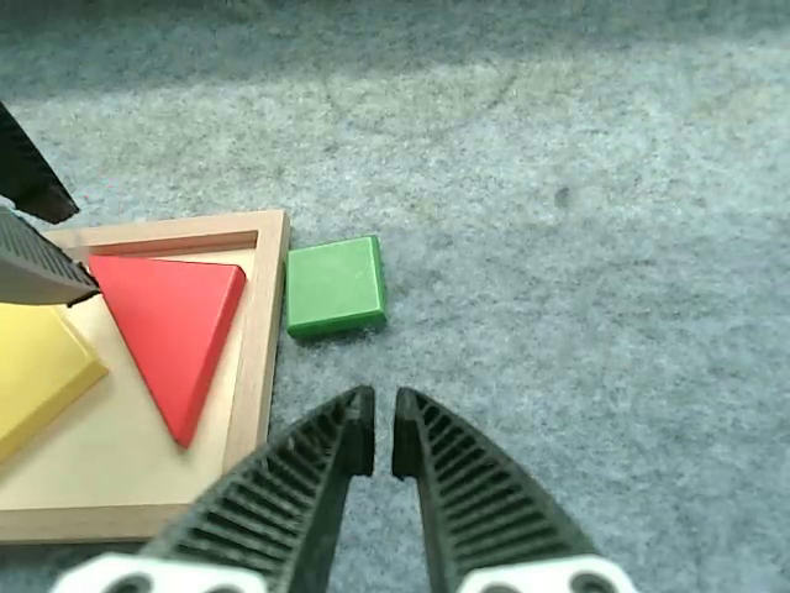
> Quick check: width of the green square?
A. 1.4 inches
B. 0.8 inches
A
> What's the range from the camera to the yellow triangle at column 51, row 365?
A. 7.7 inches
B. 1.6 inches
C. 2.7 inches
D. 4.6 inches
A
> What's the straight distance from the red triangle at column 170, row 308 over to the yellow triangle at column 51, row 365?
A. 1.8 inches
B. 1.0 inches
C. 0.6 inches
D. 0.3 inches
A
